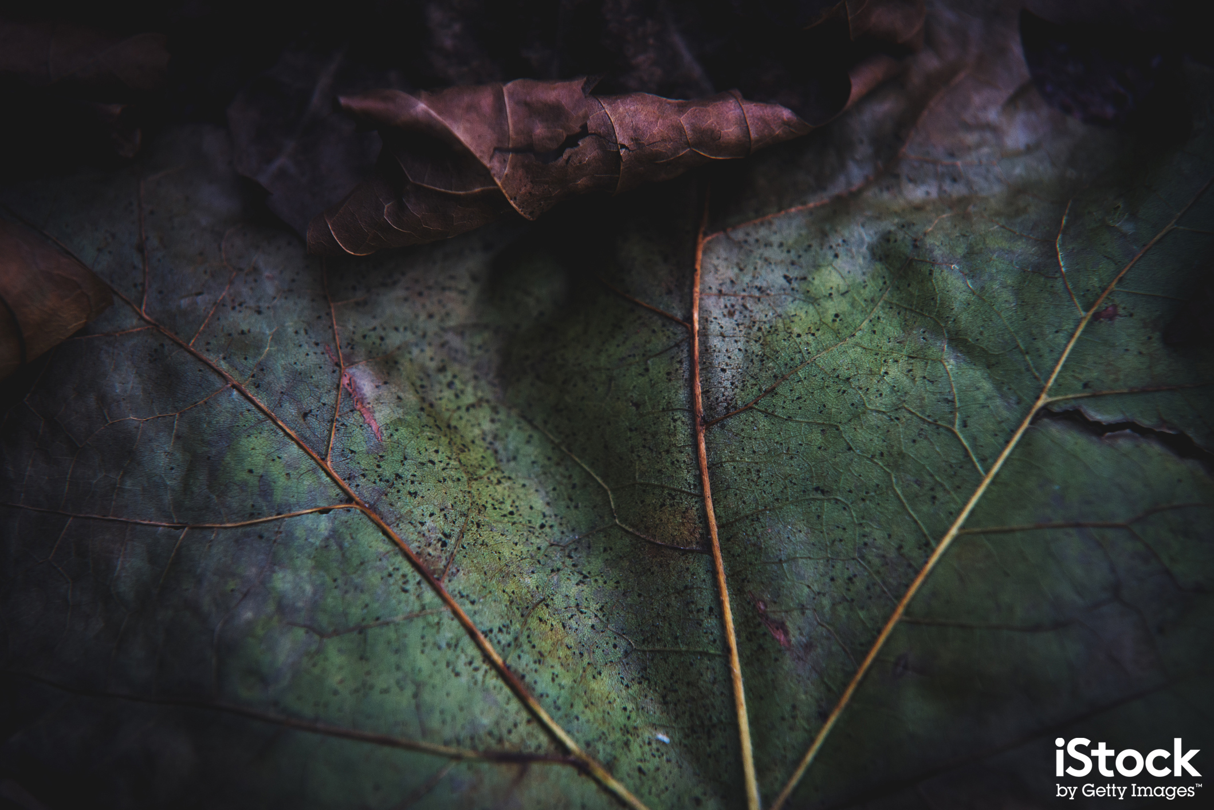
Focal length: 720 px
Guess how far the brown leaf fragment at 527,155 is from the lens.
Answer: 3.4 inches.
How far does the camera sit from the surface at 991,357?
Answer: 3.4 inches.
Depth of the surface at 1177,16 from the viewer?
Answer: 3.8 inches.
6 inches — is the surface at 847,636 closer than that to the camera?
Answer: Yes.
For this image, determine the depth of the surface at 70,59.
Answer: 3.7 inches.
